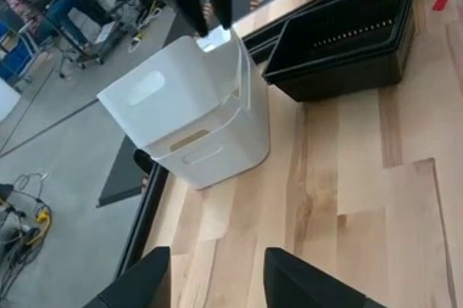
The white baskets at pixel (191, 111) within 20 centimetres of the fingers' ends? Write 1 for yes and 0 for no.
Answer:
0
